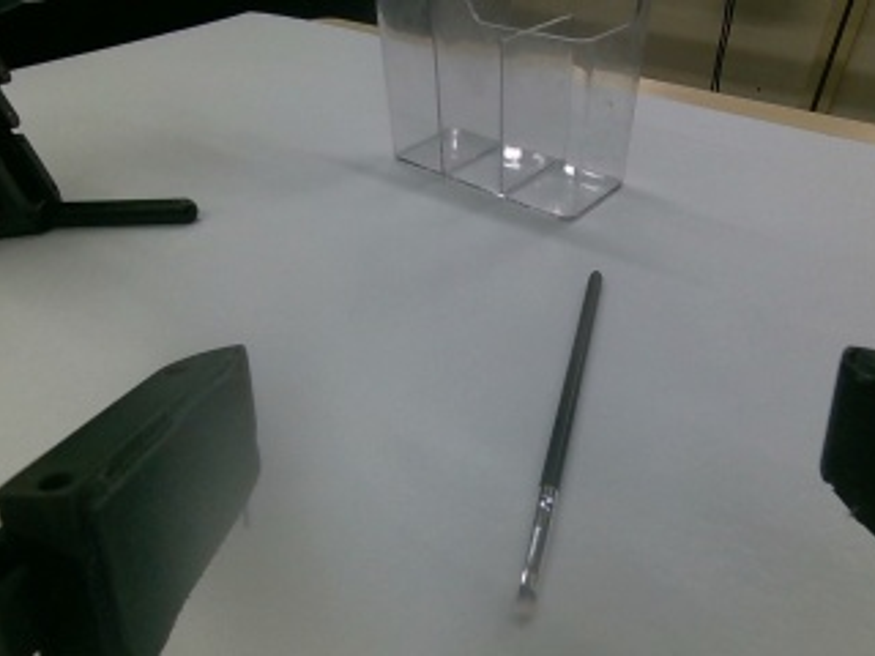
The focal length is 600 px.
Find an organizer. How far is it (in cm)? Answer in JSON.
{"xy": [512, 75], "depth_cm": 26.6}
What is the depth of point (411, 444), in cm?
18.9
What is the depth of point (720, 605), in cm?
14.8
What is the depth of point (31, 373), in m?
0.215
